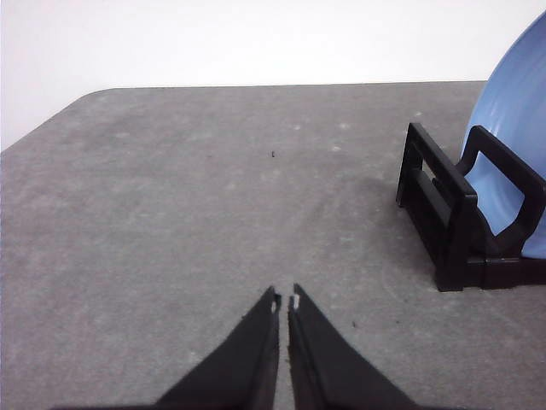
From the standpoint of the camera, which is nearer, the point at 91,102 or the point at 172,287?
the point at 172,287

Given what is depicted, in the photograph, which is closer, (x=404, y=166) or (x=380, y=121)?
(x=404, y=166)

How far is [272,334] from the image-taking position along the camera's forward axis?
0.093 m

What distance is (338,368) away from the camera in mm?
78

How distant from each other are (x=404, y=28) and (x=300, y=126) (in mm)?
278

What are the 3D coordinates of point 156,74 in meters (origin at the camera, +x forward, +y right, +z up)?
(0.704, -0.230, 0.234)

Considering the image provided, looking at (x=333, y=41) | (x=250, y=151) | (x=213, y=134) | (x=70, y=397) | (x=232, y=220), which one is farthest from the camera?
(x=333, y=41)

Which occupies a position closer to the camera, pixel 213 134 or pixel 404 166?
pixel 404 166

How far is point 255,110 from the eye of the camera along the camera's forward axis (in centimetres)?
60.0

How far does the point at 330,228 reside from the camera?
1.122 ft

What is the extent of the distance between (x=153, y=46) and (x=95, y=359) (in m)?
0.585

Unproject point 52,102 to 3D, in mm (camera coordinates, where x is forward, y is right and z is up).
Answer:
(734, -436, 193)

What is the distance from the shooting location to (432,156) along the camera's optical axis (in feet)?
0.943

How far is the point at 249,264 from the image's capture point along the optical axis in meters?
0.306

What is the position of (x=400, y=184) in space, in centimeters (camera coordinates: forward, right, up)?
(36.5, 11.0, 1.9)

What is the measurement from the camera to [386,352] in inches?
9.28

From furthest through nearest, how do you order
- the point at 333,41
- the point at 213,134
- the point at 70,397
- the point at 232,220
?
the point at 333,41, the point at 213,134, the point at 232,220, the point at 70,397

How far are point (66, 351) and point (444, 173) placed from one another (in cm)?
27.2

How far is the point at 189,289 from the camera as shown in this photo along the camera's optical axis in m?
0.285

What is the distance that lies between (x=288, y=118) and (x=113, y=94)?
0.346 metres

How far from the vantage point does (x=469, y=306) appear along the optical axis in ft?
0.864

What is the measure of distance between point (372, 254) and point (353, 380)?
0.797 ft

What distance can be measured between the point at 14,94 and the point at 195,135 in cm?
44.6
